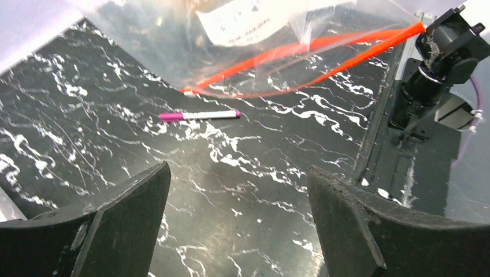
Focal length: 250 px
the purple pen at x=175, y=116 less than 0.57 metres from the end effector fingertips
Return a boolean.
True
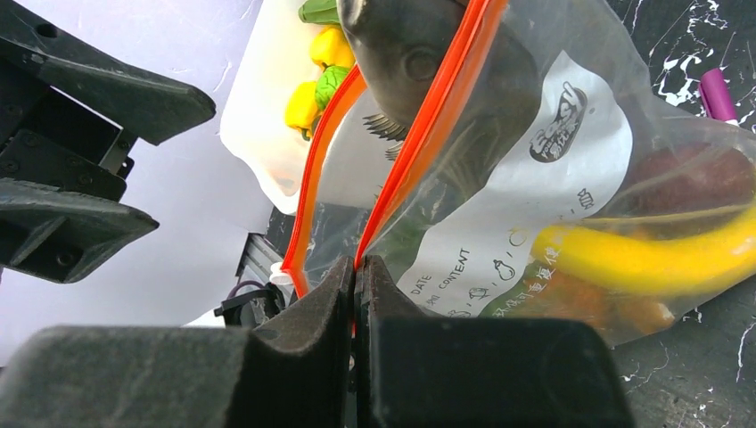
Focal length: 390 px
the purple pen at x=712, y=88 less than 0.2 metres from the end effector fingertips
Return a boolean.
False
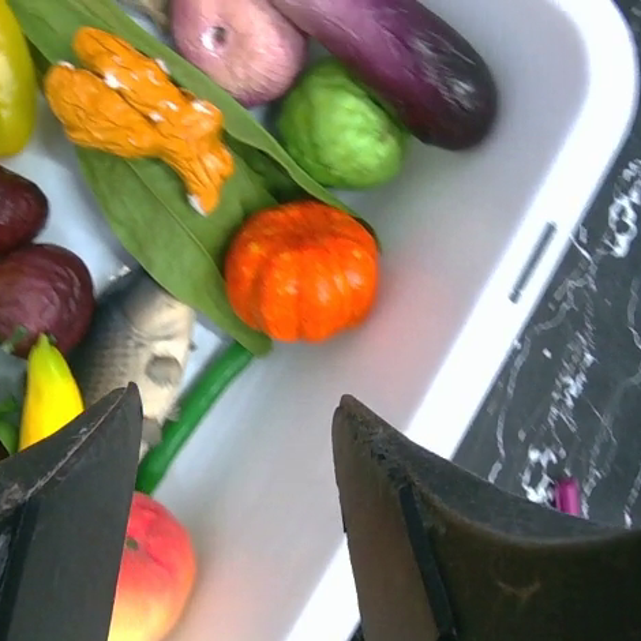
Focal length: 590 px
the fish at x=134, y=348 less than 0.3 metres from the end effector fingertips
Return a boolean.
True
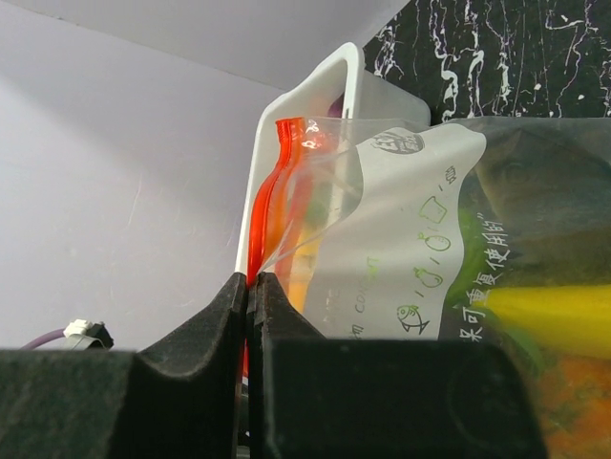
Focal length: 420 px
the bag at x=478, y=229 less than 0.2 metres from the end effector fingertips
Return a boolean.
True
